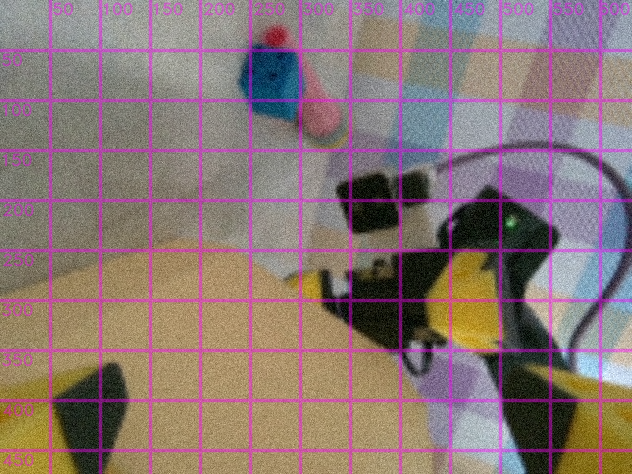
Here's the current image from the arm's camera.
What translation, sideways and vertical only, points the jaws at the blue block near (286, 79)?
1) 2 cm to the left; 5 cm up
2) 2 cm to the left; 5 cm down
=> 1
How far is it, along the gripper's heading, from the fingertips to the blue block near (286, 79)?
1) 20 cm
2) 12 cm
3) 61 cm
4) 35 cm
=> 1
